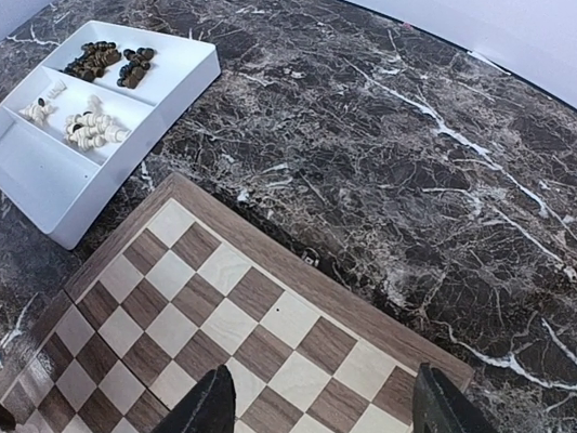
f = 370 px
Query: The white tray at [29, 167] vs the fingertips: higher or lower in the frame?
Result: higher
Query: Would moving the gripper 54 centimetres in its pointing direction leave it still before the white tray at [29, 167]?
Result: no
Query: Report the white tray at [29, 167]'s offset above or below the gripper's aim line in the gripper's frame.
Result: 2.5 centimetres down
